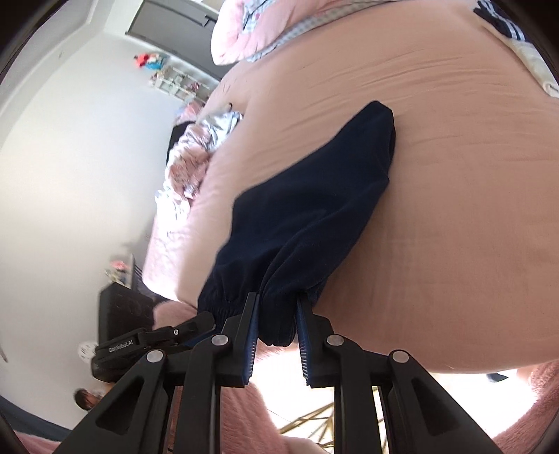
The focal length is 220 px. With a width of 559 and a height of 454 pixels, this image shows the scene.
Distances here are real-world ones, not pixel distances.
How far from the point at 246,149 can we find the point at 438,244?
0.41 m

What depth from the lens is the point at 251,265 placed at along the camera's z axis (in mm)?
211

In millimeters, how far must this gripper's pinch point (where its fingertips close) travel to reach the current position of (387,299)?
97

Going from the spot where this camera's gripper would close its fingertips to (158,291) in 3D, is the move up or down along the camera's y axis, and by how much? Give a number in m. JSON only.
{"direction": "down", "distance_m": 0.115}

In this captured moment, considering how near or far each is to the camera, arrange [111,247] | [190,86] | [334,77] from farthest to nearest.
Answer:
1. [190,86]
2. [111,247]
3. [334,77]

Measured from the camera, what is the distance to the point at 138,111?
5.313 feet

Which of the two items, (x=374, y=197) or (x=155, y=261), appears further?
(x=155, y=261)

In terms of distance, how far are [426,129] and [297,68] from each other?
0.42 meters

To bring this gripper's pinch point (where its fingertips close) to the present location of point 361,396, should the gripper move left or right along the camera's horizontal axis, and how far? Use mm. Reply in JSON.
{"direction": "right", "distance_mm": 23}

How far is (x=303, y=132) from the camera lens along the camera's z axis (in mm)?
314

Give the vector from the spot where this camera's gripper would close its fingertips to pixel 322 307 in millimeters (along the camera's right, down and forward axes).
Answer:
(42, 28, 77)

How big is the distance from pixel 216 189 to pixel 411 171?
0.41 m

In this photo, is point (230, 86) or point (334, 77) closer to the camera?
point (334, 77)

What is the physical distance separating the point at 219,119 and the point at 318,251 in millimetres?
593

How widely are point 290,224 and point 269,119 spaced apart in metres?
0.30

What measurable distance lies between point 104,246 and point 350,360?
2.15 metres

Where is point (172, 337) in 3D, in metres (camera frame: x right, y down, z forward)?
(-0.096, 0.085, 0.162)

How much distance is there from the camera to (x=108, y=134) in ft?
4.74

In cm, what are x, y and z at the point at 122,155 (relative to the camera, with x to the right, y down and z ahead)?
(-154.0, -85.2, 157.7)

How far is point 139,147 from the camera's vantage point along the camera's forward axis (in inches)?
66.60

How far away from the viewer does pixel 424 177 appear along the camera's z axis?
6.42 inches

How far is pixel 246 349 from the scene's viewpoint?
7.5 cm

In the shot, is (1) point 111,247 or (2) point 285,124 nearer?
(2) point 285,124

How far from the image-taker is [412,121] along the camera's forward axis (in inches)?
7.15

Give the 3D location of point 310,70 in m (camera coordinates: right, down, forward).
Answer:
(0.070, -0.391, 0.370)

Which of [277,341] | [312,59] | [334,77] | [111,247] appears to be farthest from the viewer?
[111,247]

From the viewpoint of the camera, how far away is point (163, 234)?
2.252 feet
